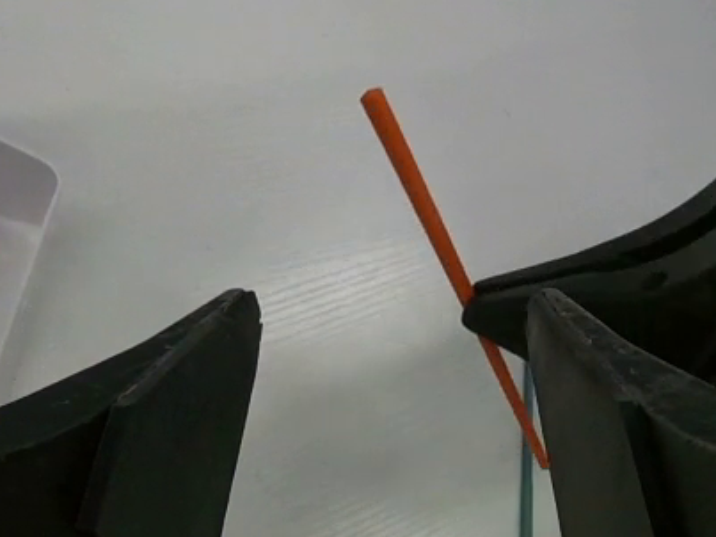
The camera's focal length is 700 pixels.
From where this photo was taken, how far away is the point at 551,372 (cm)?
12.5 cm or so.
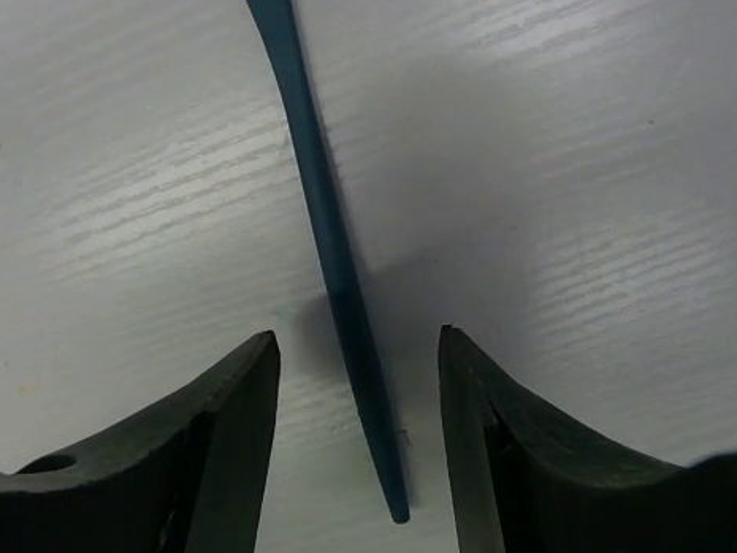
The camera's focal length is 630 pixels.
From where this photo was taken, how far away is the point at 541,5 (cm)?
13.7 cm or so.
